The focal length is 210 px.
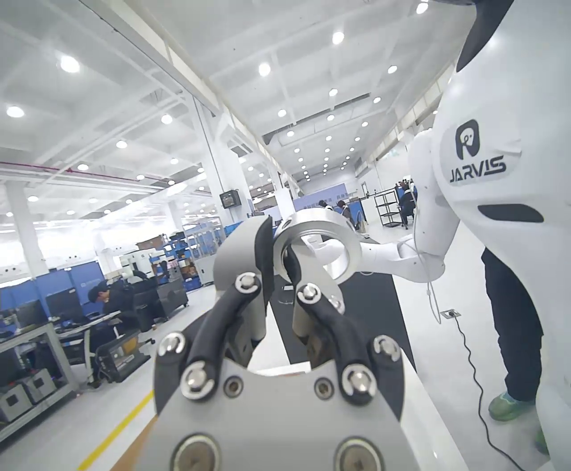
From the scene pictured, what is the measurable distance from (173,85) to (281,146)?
12.868ft

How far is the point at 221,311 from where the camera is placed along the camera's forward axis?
7.9cm

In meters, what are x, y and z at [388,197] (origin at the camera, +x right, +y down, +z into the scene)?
(3.025, -1.118, 5.812)

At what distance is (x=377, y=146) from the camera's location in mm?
6604

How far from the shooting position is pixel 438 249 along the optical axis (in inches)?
19.47

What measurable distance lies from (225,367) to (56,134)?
5.334 m

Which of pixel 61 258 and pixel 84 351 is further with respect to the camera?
pixel 61 258

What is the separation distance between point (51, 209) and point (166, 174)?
3.206 metres

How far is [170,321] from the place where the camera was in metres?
4.139

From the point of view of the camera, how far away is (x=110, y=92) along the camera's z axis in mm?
3020

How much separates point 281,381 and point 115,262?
24.536 feet

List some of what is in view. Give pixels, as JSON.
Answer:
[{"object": "broad silver metal ring", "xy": [343, 267]}]

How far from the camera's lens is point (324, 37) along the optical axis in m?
3.341

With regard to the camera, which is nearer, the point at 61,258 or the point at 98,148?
the point at 98,148

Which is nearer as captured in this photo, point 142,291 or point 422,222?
point 422,222

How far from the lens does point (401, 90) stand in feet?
17.825

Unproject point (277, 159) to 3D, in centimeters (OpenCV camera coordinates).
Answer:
(-4.6, -254.9, 683.0)

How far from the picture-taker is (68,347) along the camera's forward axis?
2416 millimetres
